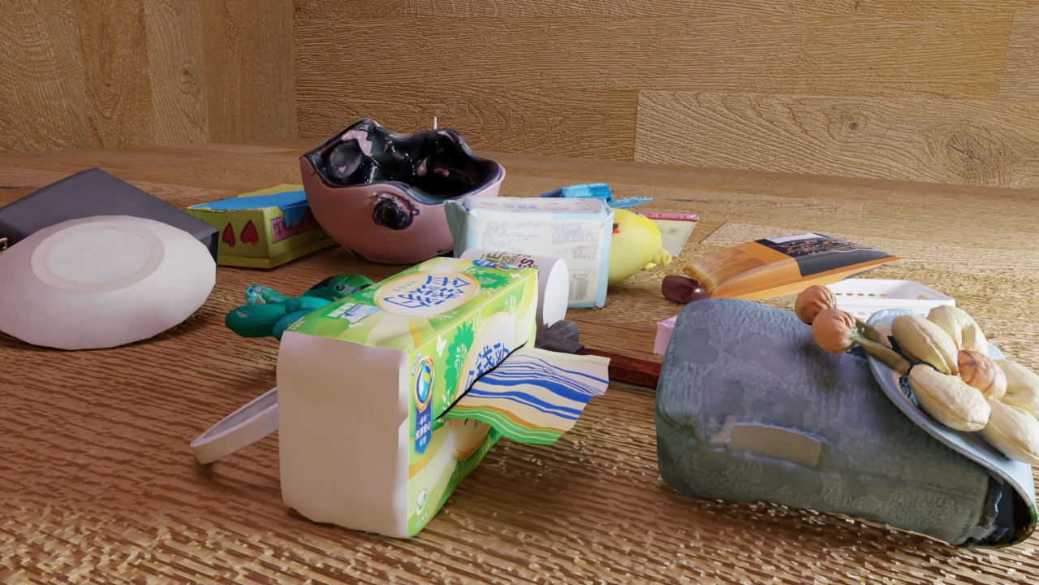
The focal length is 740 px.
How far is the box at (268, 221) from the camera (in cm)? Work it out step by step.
Edge pixels: (185, 208), (333, 243)
True size ≈ 20.2 cm
Size in pixels = √((333 - 185)² + (243 - 208)²) = 152 px
Distance = focal length × true size / size in pixels = 740 × 20.2 / 152 = 98.3 cm
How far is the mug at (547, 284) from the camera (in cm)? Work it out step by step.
Edge pixels: (471, 249), (553, 324)
True size ≈ 10.4 cm
Size in pixels = √((553 - 471)² + (324 - 249)²) = 111 px
Distance = focal length × true size / size in pixels = 740 × 10.4 / 111 = 69.3 cm
